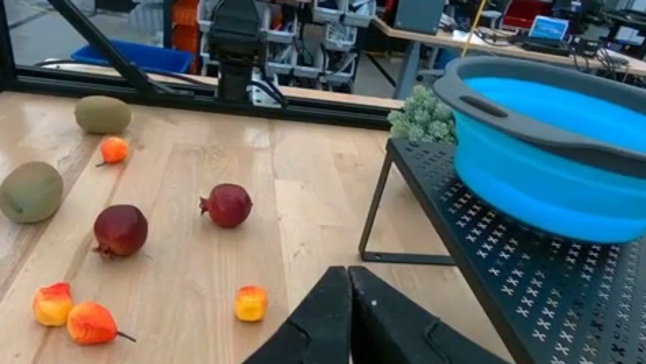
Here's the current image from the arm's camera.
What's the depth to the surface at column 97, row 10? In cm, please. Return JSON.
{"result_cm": 369.1}
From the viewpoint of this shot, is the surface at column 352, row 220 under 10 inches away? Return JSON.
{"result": false}
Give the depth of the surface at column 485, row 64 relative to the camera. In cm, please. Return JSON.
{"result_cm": 38.1}
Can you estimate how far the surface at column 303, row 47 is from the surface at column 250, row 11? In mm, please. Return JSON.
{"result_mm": 1772}
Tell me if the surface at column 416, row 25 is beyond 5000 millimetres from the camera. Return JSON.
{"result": false}
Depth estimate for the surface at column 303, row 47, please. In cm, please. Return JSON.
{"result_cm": 239.9}
